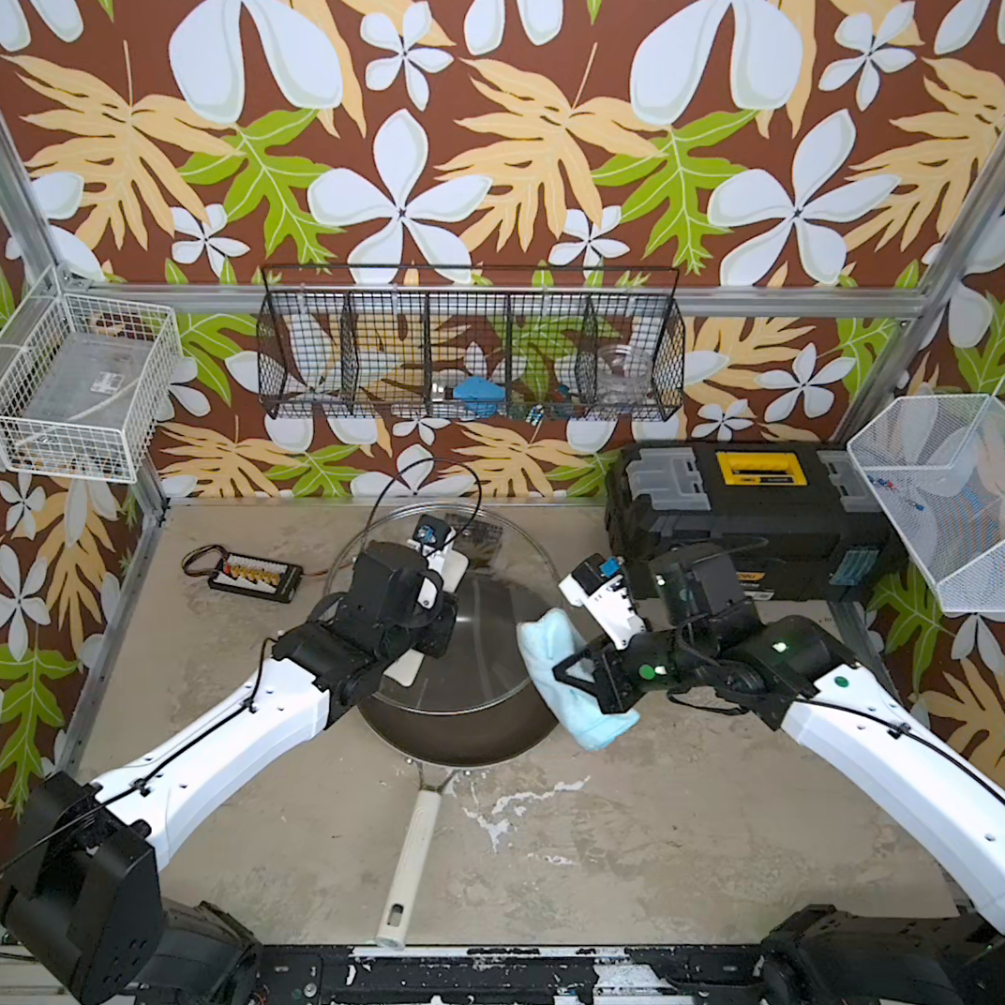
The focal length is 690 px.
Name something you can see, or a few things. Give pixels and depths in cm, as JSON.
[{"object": "black base rail", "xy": [327, 982], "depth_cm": 76.3}, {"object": "black wire basket", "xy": [431, 341], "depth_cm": 99.1}, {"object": "black parallel charging board", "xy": [239, 573], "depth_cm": 110.8}]
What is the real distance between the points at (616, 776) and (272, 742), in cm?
55.1
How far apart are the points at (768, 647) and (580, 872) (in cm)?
44.2
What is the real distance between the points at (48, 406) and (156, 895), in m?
0.65
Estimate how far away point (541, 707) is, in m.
0.78
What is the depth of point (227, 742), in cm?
49.4
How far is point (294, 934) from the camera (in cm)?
79.8
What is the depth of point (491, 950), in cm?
78.7
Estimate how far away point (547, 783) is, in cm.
90.7
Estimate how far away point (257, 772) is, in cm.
52.8
